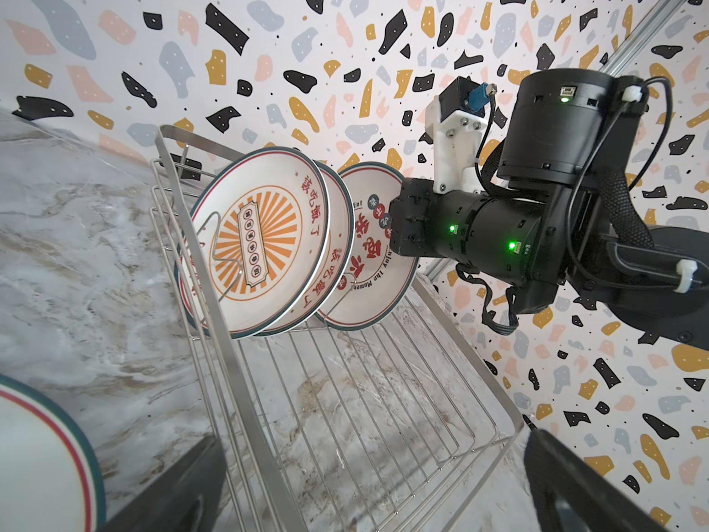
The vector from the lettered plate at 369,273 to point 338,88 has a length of 31.4 centimetres.
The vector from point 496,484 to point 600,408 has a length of 34.4 centimetres.
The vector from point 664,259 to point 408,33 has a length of 50.1 centimetres.
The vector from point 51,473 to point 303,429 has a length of 18.2 centimetres.
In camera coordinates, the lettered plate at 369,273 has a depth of 38.9 centimetres.
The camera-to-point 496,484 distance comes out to 41.2 centimetres.
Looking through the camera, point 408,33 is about 50.6 centimetres away.
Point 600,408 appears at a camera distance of 58.2 centimetres.
